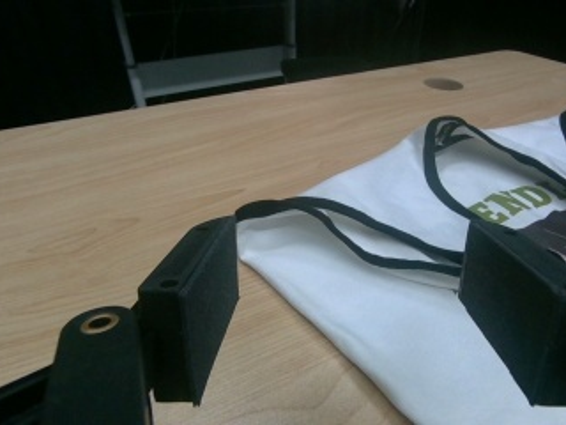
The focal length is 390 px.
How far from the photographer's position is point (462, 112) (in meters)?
0.397

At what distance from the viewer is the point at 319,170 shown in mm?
301

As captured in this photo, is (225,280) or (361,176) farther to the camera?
(361,176)

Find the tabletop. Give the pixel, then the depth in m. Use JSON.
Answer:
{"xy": [71, 197], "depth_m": 0.277}

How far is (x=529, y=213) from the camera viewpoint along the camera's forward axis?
241 millimetres

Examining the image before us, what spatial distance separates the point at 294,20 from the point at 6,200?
1.779 m

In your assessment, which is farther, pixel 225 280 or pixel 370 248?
pixel 370 248

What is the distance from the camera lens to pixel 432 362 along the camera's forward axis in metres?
0.160

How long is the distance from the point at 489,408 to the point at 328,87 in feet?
1.286

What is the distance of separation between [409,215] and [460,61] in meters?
0.429

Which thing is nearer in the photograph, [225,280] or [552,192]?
[225,280]

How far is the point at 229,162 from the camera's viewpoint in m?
0.316

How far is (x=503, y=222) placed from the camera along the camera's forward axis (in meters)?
0.239

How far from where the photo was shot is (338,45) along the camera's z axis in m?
1.910

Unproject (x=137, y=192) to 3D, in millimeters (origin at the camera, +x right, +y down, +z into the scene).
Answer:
(-103, -14, 281)

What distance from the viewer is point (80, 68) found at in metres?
1.722

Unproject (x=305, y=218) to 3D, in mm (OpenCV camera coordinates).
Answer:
(14, 4, 227)

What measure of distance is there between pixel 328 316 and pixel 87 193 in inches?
7.78
